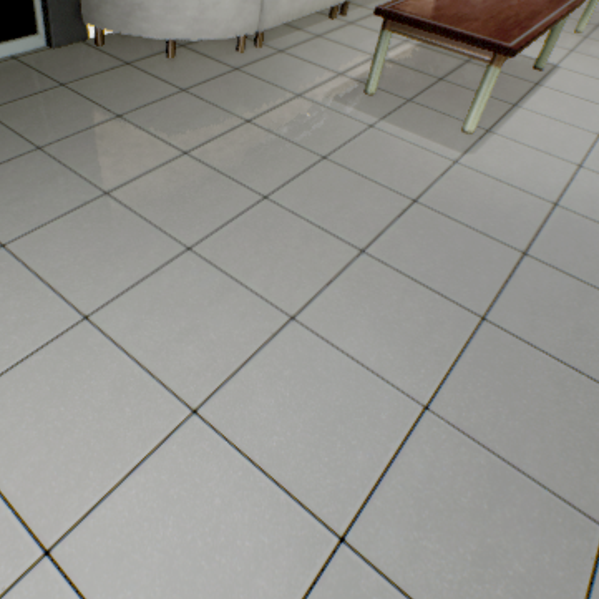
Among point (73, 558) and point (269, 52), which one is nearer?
point (73, 558)

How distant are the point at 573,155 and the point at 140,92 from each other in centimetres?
248

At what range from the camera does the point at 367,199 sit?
2.49m

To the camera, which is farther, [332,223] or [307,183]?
[307,183]

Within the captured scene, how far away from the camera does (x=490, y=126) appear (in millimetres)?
3227

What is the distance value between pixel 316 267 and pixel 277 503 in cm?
91

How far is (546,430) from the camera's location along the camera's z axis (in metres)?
1.80

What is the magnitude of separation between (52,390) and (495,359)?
4.73 feet

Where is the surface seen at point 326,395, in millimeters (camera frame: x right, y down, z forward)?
(67, 279, 1723)

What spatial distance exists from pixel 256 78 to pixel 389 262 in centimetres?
173

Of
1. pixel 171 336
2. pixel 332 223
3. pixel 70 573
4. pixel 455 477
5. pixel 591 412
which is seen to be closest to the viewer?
pixel 70 573

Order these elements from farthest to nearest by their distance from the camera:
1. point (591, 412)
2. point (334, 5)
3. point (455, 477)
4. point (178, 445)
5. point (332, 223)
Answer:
point (334, 5) > point (332, 223) > point (591, 412) > point (455, 477) > point (178, 445)

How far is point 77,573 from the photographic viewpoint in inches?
49.6

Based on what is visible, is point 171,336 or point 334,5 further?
point 334,5

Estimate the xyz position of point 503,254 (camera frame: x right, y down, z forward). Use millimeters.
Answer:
(835, -211, 2376)

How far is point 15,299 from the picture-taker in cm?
172

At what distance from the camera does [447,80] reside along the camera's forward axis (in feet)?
12.0

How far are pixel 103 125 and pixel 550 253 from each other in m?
2.18

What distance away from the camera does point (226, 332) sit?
181 cm

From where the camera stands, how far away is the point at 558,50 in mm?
4420

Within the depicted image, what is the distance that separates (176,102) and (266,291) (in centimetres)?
152

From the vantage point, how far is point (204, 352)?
1735 millimetres

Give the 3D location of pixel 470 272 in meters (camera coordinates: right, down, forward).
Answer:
(0.66, -0.13, 2.25)
